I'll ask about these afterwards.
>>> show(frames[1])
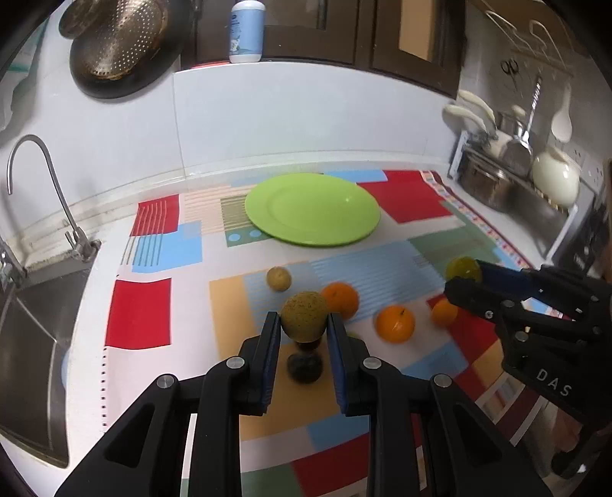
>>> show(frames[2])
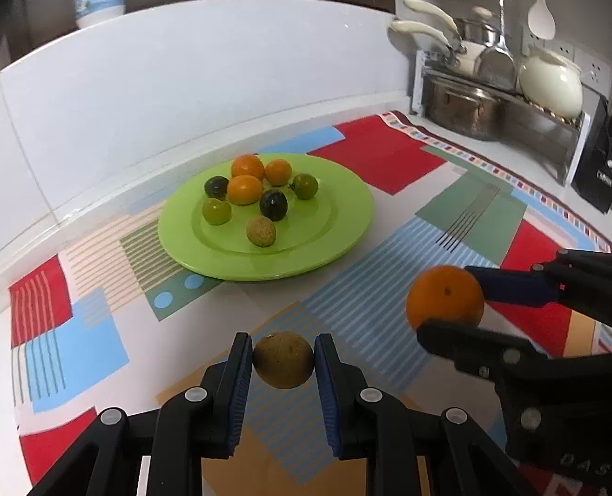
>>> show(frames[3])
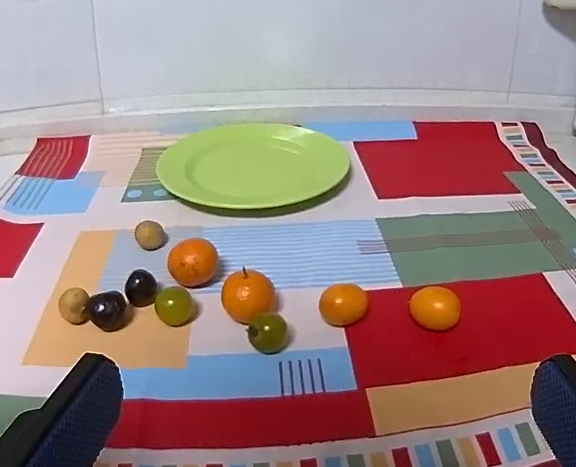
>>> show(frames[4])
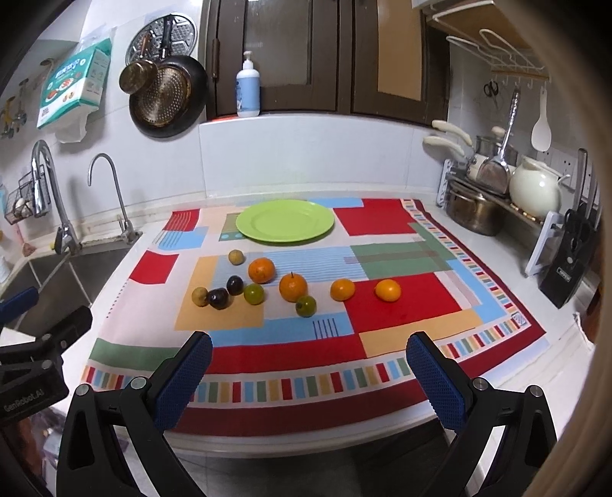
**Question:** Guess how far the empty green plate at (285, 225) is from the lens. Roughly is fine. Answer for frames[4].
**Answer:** 52 cm

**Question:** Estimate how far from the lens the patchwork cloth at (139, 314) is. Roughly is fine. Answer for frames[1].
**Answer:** 22 cm

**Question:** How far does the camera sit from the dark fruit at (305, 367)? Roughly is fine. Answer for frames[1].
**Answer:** 18 cm

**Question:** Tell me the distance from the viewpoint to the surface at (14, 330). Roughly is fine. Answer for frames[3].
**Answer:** 35 cm

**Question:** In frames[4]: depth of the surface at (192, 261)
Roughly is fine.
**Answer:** 41 cm

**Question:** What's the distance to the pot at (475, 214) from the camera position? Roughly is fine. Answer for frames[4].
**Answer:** 52 cm

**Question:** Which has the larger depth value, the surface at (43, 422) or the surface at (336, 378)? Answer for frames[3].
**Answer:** the surface at (336, 378)

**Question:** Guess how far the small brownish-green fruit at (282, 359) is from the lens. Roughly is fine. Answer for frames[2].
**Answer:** 11 cm

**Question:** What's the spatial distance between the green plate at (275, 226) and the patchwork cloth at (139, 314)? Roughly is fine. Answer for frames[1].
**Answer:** 21 cm

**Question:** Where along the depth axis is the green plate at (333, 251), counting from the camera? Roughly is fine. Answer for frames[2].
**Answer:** 23 cm

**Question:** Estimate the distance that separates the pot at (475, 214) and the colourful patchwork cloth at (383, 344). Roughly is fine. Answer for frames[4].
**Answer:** 51 cm

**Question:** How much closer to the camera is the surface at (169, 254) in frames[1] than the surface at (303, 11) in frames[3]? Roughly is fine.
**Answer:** 30 cm

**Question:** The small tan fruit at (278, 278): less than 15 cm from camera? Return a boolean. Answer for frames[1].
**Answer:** false

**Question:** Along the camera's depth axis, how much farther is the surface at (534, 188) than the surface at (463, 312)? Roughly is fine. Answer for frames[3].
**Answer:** 17 cm

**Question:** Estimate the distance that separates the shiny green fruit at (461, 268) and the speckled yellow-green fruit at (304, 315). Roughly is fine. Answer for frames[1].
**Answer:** 10 cm

